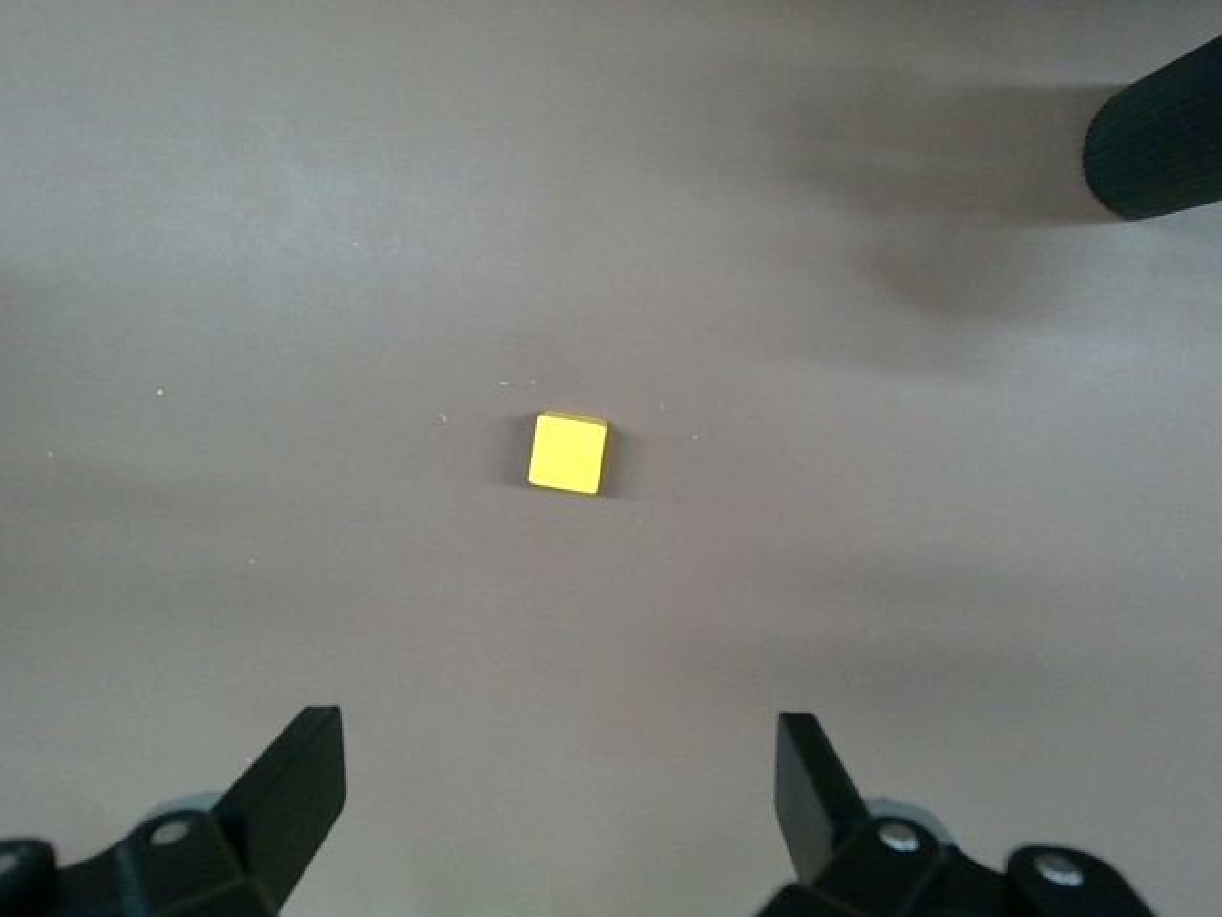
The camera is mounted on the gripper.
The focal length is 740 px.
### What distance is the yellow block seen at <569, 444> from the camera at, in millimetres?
519 mm

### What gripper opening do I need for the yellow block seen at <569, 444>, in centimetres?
4.8 cm

